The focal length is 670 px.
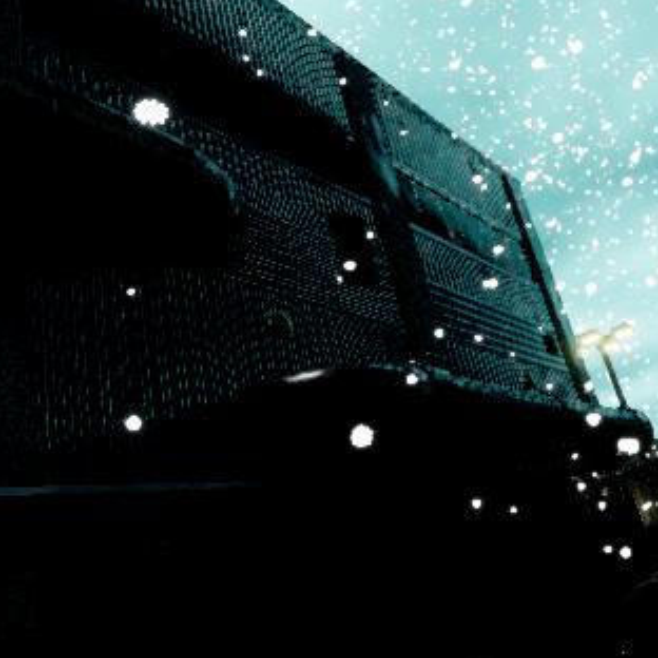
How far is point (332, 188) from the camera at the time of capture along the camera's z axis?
514 inches

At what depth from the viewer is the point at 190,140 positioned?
10577 mm

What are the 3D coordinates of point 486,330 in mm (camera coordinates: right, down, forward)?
(3746, -13, 15598)

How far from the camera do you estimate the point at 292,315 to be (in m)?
10.6

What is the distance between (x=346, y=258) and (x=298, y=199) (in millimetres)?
1331

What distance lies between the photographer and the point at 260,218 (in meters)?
11.0

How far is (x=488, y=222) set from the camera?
18.8 metres

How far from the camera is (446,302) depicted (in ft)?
48.0

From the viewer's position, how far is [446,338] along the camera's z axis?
13945 mm

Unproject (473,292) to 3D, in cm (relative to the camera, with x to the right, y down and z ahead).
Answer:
(352, -93, 1596)

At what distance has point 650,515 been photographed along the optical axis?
36034 mm

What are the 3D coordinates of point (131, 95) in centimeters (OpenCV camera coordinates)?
(-272, -333, 1004)

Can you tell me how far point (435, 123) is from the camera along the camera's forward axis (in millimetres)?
18315

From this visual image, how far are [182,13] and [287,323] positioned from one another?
583 cm
